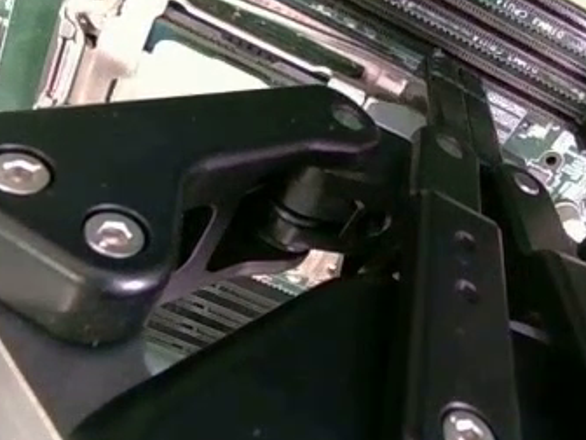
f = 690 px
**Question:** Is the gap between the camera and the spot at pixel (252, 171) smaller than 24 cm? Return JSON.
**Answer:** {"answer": true}

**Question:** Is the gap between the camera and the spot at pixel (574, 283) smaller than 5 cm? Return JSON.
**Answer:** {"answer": false}

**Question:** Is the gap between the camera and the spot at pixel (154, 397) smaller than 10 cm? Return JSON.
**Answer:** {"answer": true}

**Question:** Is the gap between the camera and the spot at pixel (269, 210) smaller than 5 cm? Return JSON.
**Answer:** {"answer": false}

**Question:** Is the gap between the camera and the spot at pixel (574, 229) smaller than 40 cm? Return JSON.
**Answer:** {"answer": true}

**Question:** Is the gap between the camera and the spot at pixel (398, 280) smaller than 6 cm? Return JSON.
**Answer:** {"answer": false}

